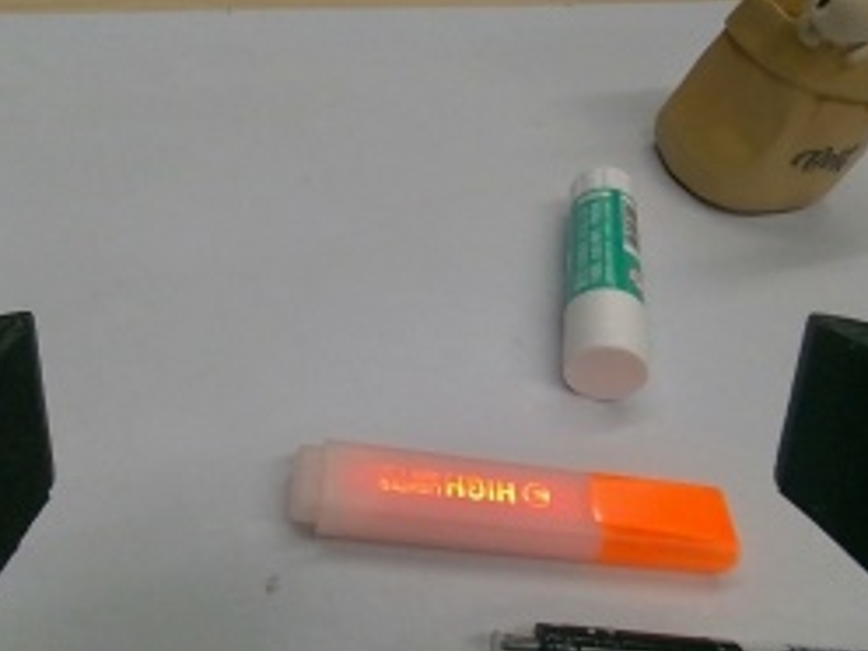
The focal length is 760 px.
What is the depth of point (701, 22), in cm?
45.1
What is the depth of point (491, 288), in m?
0.271
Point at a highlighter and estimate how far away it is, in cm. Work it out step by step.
Position in the image: (376, 495)
Edge pixels: (291, 485), (733, 528)
Apparent size = √((733 - 291)² + (528 - 485)²) = 444 px
Actual size ≈ 12.0 cm
Depth = focal length · actual size / apparent size = 760 · 12.0 / 444 = 20.5 cm
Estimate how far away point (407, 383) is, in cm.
23.7
